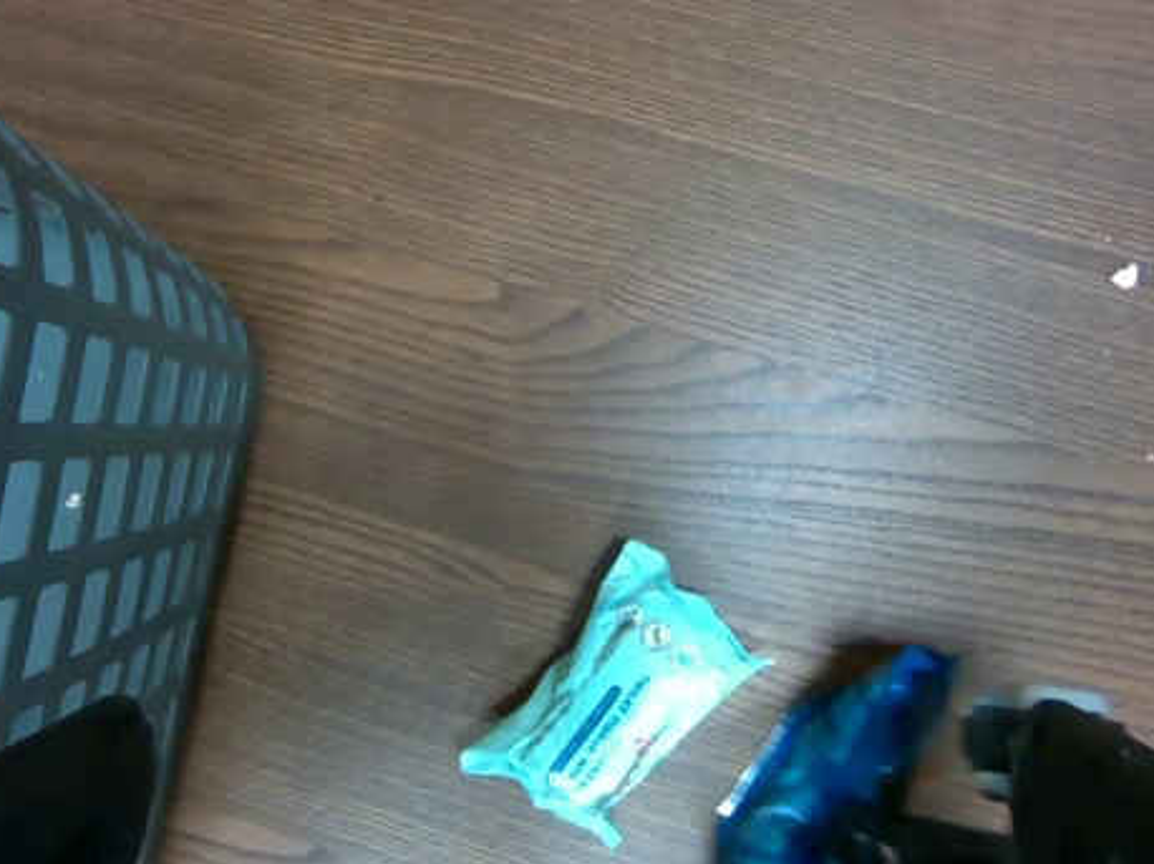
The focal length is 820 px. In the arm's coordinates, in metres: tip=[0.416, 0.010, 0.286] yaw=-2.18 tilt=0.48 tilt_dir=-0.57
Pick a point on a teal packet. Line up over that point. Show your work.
Teal packet: at (656, 663)
Spot straight below the gripper: (585, 539)
Gap right in the image ≈ 0.031 m
Gap up in the image ≈ -0.051 m
Image right, in the arm's axes = (cos(yaw), sin(yaw)) = (cos(-2.18), sin(-2.18)) = (-0.572, -0.820)
Image up, in the arm's axes = (-sin(yaw), cos(yaw)) = (0.820, -0.572)
Move = gap right · image right + gap up · image up = 0.031 · (-0.572, -0.820) + (-0.051) · (0.820, -0.572) = (-0.060, 0.004) m
Goal = tip + move = (0.416, 0.010) + (-0.060, 0.004) = (0.356, 0.014) m
Distance to move = √((-0.060)² + 0.004²) = 0.060 m
Lined up to begin with (within 0.02 m)? 0.060 ≥ 0.02, so no
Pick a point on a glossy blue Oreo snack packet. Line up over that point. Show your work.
Glossy blue Oreo snack packet: at (840, 751)
Spot straight below the gripper: (585, 539)
Gap right in the image ≈ 0.111 m
Gap up in the image ≈ -0.087 m
Image right, in the arm's axes = (cos(yaw), sin(yaw)) = (cos(-2.18), sin(-2.18)) = (-0.572, -0.820)
Image up, in the arm's axes = (-sin(yaw), cos(yaw)) = (0.820, -0.572)
Move = gap right · image right + gap up · image up = 0.111 · (-0.572, -0.820) + (-0.087) · (0.820, -0.572) = (-0.135, -0.041) m
Goal = tip + move = (0.416, 0.010) + (-0.135, -0.041) = (0.281, -0.031) m
Distance to move = √((-0.135)² + (-0.041)²) = 0.141 m
Lined up to begin with (within 0.02 m)? 0.141 ≥ 0.02, so no
